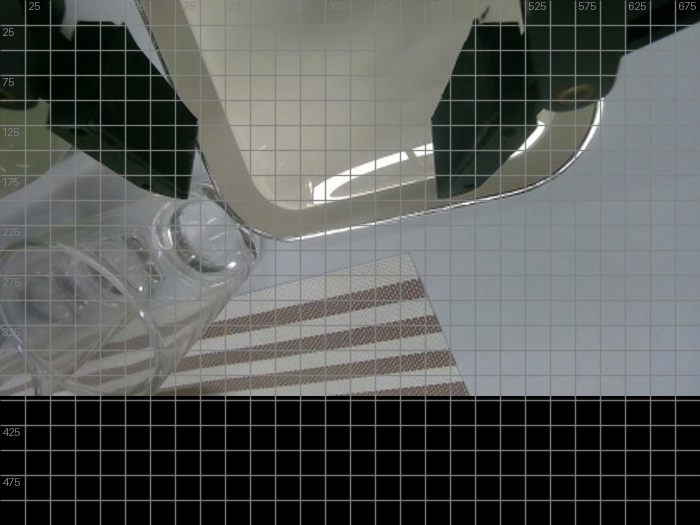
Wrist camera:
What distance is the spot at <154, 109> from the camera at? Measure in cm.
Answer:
8.3 centimeters.
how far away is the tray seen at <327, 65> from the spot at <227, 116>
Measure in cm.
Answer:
5.5 centimeters.
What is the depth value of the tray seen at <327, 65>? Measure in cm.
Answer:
15.4 centimeters.
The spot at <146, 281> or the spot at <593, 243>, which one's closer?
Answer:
The spot at <146, 281>.
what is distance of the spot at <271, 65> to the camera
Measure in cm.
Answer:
16.0 centimeters.
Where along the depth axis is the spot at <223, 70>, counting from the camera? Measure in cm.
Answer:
16.5 centimeters.
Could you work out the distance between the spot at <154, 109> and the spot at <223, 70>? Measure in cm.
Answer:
9.2 centimeters.
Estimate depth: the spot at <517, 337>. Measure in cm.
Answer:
17.8 centimeters.
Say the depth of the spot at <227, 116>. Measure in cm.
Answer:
17.0 centimeters.
